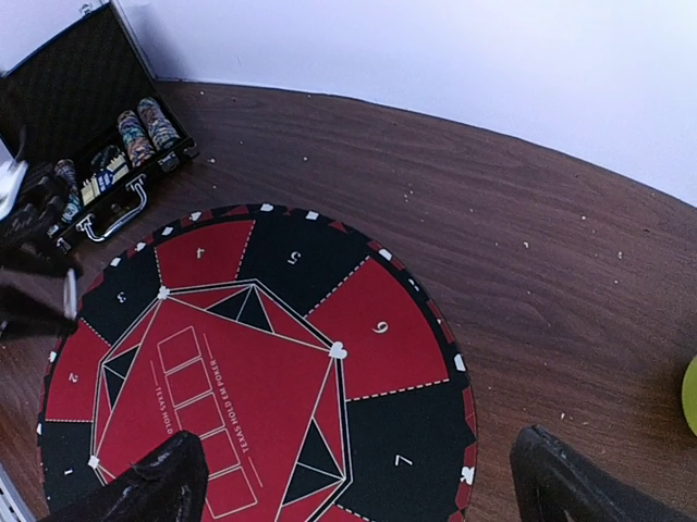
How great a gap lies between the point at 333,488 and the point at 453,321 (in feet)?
0.580

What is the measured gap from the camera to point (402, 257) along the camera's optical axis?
36.0 cm

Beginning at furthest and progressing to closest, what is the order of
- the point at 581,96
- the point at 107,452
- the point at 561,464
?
the point at 581,96, the point at 107,452, the point at 561,464

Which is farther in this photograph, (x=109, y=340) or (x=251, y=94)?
(x=251, y=94)

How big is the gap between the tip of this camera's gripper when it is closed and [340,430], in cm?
20.8

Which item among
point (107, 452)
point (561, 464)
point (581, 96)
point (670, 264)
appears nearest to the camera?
point (561, 464)

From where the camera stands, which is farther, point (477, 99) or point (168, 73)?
point (168, 73)

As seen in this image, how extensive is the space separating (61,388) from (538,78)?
665mm

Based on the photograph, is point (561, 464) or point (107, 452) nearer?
point (561, 464)

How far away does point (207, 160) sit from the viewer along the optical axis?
0.480 meters

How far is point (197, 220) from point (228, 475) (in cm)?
29.0

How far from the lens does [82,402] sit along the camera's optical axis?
311mm

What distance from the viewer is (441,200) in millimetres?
391

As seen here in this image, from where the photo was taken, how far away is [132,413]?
0.992 feet

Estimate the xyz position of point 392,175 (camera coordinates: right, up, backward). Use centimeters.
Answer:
(4.5, 9.5, -41.8)

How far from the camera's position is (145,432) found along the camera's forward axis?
0.292m

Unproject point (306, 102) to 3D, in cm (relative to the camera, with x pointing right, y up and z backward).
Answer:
(-7.1, 23.2, -51.9)

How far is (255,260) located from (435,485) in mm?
274

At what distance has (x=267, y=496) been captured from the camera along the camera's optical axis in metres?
0.256

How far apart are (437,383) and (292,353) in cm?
12.9

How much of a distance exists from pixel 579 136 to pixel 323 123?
1.109ft

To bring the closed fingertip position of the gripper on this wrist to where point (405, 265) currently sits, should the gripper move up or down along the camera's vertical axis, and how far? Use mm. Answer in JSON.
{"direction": "up", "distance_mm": 47}

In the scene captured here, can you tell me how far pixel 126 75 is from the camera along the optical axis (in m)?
0.518

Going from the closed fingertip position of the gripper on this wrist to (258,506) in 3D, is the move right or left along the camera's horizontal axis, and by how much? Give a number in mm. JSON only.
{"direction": "left", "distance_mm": 80}

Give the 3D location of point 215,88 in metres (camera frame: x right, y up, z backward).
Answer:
(-0.250, 0.305, -0.589)

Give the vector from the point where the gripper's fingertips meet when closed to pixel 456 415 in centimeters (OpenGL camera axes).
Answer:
(8.2, -7.3, -18.2)

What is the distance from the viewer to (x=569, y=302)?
1.019ft
